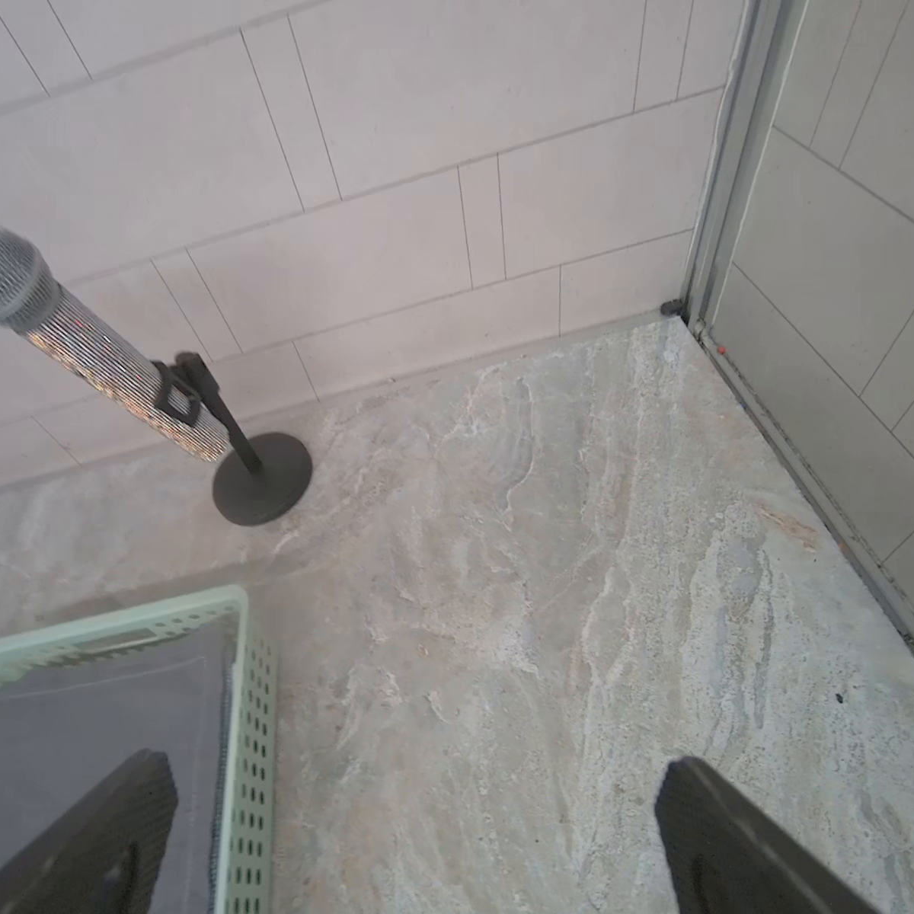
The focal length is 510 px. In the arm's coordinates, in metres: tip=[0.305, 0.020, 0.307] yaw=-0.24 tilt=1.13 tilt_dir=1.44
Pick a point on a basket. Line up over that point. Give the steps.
Basket: pixel (250, 713)
Where the gripper would land: (523, 862)
Offset right in the image ≈ -0.181 m
Offset up in the image ≈ 0.079 m
Image right, in the arm's axes = (cos(yaw), sin(yaw)) = (cos(-0.24), sin(-0.24)) = (0.971, -0.238)
Image up, in the arm's axes = (-sin(yaw), cos(yaw)) = (0.238, 0.971)
Move = offset right × image right + offset up × image up = -0.181 × (0.971, -0.238) + 0.079 × (0.238, 0.971) = (-0.157, 0.120) m
New position = tip + move = (0.305, 0.020) + (-0.157, 0.120) = (0.148, 0.140) m
Distance to move = √((-0.157)² + 0.120²) = 0.198 m
Lined up already (within 0.02 m)? 0.198 ≥ 0.02, so no
